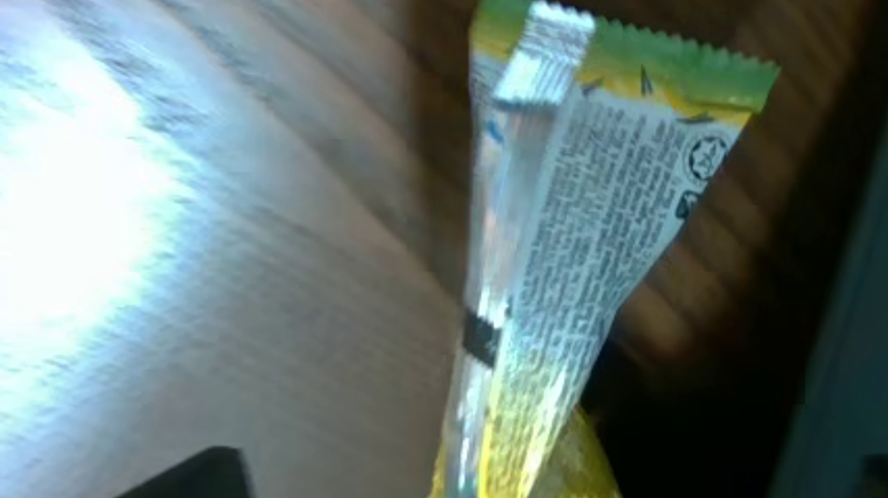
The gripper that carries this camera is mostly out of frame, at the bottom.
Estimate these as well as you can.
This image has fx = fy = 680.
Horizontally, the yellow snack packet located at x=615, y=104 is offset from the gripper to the right.
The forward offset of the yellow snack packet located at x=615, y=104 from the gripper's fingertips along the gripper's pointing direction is 51 mm.
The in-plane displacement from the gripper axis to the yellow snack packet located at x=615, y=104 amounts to 14 mm right and 42 mm up.
